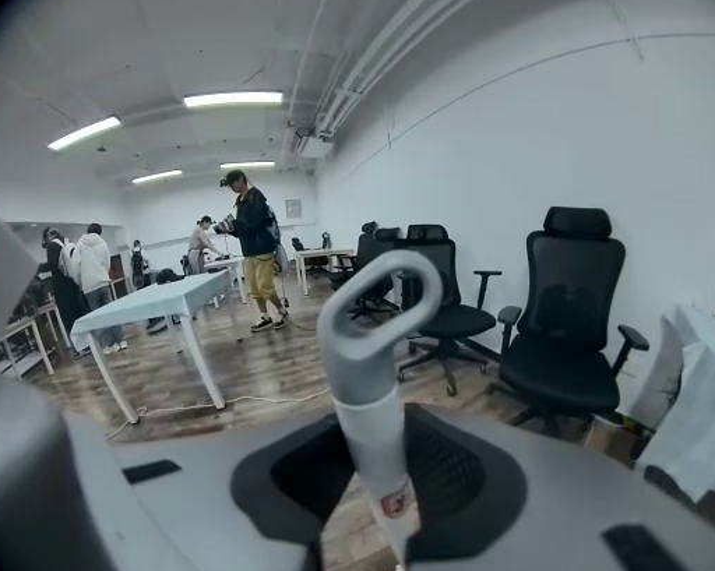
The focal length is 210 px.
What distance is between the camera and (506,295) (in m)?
1.299

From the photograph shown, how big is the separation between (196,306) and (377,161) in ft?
9.086

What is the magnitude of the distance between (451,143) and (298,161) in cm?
481.4

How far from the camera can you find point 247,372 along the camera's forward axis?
61.26 inches

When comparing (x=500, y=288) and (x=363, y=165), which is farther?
(x=363, y=165)

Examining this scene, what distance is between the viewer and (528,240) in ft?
3.024

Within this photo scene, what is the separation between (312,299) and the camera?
138.25 inches

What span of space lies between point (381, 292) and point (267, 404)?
1.511 m

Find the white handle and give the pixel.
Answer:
[366, 395]

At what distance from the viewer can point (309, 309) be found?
3.037 meters

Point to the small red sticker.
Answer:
(391, 503)

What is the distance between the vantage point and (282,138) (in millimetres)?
4366

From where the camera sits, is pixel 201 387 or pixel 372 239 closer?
pixel 201 387

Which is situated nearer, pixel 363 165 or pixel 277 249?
pixel 277 249

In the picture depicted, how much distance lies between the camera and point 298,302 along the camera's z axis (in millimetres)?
3428

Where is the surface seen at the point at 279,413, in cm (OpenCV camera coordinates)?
(-48.1, 75.4, 111.1)

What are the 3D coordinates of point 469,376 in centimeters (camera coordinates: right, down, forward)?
(78.2, 63.8, 127.0)

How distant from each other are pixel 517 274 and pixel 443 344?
717mm

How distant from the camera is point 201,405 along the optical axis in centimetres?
115.6
